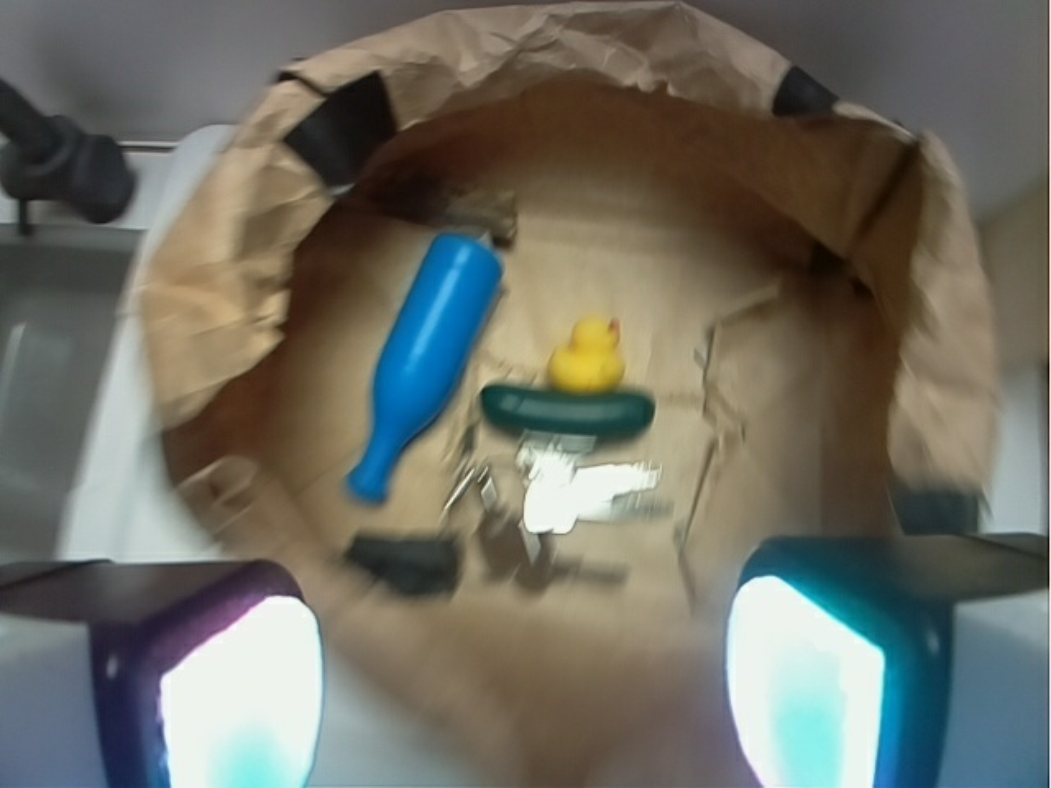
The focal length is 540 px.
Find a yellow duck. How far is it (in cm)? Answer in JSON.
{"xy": [587, 355], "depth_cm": 22.3}
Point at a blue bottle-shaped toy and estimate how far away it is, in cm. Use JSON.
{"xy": [419, 358], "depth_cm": 21.3}
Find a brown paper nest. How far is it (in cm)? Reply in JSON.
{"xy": [214, 279], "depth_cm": 15.4}
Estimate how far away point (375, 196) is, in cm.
24.3
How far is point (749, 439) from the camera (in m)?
0.233
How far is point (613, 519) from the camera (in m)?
0.228
